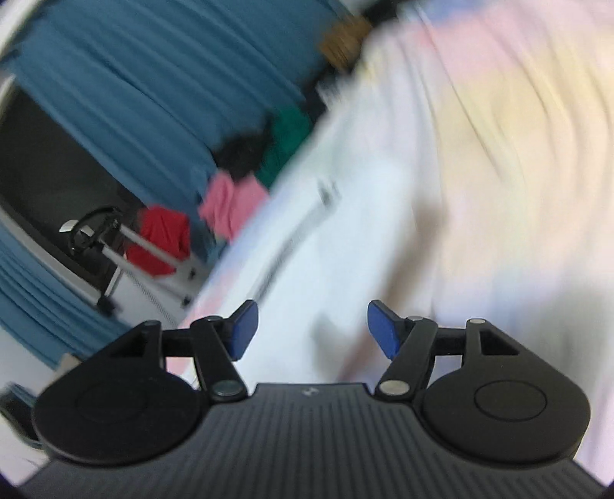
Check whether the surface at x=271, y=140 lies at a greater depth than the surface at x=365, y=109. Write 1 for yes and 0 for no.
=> 1
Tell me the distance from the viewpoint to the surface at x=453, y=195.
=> 23.0cm
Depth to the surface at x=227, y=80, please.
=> 129.8cm
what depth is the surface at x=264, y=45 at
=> 128.8cm
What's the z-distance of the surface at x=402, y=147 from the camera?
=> 31.3cm
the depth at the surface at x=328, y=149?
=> 44.8cm
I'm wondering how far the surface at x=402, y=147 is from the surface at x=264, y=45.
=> 142.6cm
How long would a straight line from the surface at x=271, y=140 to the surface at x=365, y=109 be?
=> 76.6cm
